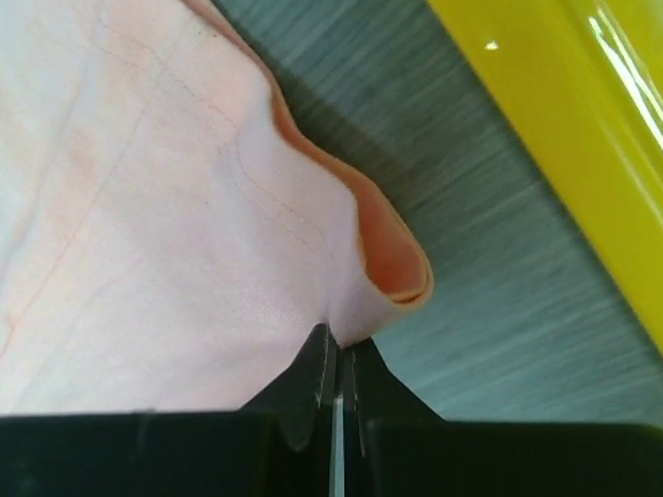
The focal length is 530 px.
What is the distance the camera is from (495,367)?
0.163m

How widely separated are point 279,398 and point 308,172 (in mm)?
77

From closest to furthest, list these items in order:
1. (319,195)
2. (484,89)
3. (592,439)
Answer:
(592,439)
(484,89)
(319,195)

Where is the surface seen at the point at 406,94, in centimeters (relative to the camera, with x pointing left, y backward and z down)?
(-2.0, -13.8, -4.0)

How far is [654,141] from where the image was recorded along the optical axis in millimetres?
121

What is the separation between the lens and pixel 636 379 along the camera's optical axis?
0.489 ft

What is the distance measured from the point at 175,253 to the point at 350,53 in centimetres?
8.5

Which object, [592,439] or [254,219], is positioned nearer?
[592,439]

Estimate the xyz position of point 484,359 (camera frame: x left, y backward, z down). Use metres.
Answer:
(-0.049, -0.163, 0.035)

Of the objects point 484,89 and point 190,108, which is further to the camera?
point 190,108

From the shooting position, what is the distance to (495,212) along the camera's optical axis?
5.63 inches

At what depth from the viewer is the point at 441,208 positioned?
148 mm

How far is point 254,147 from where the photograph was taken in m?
0.153

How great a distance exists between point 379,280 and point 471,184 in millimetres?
36

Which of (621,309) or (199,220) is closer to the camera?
(621,309)

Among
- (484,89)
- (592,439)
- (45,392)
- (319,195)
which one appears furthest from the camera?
(45,392)

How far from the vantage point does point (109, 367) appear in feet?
0.683

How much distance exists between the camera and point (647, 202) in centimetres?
12.7

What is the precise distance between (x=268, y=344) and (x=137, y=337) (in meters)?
0.054

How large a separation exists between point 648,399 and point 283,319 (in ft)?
0.375

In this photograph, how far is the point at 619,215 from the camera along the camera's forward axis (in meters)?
0.131

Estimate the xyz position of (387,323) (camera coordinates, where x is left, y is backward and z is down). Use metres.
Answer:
(-0.014, -0.132, 0.019)

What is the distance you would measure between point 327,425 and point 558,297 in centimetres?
9.7
